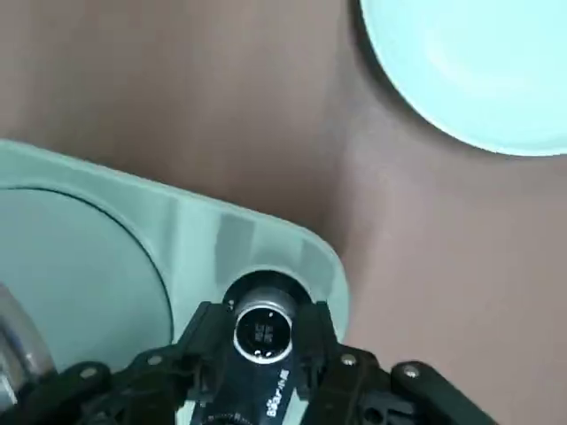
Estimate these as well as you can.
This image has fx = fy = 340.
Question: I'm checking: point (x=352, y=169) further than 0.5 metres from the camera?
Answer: Nope

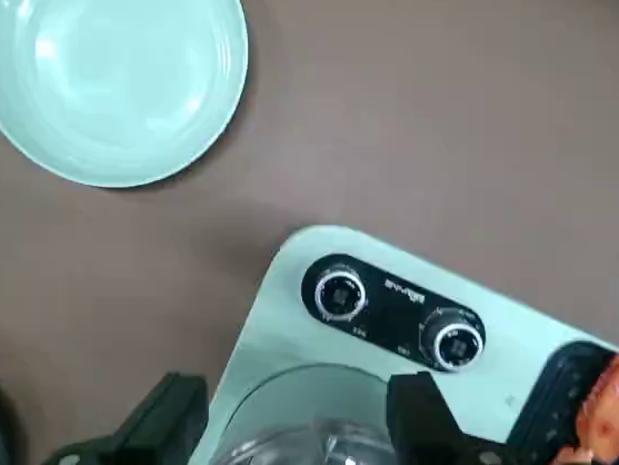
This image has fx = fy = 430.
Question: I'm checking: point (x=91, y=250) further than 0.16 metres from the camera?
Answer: Yep

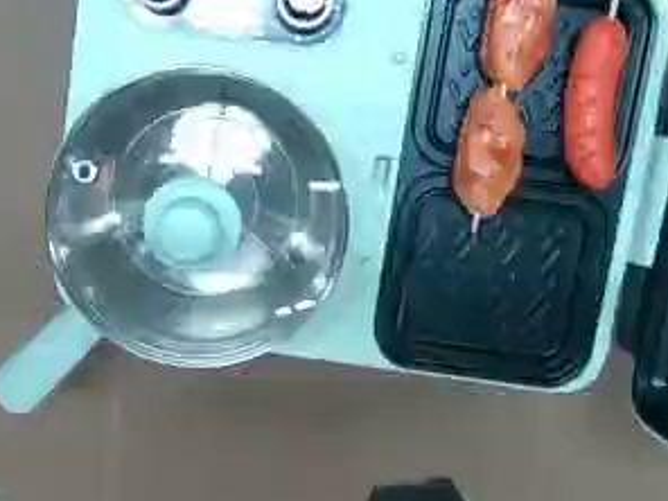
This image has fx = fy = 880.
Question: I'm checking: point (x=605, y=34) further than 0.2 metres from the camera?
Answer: Yep

